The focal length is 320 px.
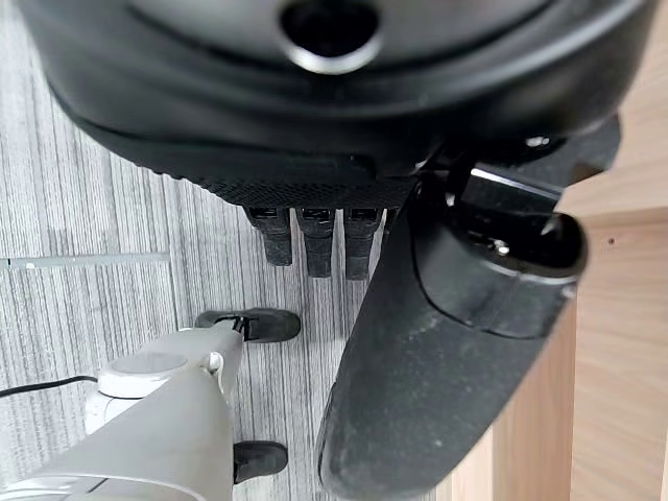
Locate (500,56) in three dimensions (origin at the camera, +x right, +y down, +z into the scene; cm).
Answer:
(1.8, -2.5, 3.9)

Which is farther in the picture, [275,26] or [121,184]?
[121,184]

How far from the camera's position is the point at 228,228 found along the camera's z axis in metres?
0.569

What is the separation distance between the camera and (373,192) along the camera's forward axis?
0.081 metres

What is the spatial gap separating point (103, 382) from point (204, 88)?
336mm

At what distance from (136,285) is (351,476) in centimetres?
60.5

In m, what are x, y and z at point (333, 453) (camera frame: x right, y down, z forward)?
(-0.005, 0.050, 0.084)

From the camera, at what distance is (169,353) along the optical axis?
0.337 m

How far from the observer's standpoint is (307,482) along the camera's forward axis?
0.636m

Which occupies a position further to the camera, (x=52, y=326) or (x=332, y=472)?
(x=52, y=326)

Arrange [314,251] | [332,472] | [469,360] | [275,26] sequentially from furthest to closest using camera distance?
[314,251] → [332,472] → [469,360] → [275,26]

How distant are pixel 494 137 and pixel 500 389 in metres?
0.049

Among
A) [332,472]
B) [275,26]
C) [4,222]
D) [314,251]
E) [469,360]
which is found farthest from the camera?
[4,222]

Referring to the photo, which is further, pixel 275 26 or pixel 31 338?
pixel 31 338

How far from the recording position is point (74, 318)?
54.4cm

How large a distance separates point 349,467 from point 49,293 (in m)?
0.683

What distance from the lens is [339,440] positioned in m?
0.081

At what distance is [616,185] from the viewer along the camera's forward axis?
26.8 cm

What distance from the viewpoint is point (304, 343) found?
0.613 m

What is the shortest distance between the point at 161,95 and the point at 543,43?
50 millimetres

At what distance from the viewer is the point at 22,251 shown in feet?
1.714

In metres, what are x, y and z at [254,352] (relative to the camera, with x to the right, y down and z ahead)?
(-0.181, 0.167, 0.595)

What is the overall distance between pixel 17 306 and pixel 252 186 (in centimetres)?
70.7
